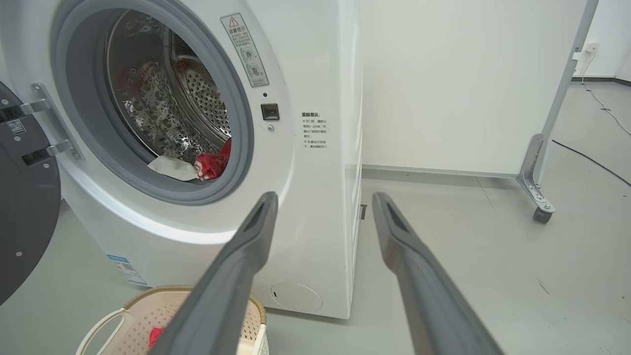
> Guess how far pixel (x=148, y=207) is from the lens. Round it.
45 centimetres
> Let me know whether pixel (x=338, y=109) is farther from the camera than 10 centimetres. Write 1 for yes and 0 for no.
1
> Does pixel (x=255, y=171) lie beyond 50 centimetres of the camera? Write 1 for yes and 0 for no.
0
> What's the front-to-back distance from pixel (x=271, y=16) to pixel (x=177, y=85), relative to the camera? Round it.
44 centimetres
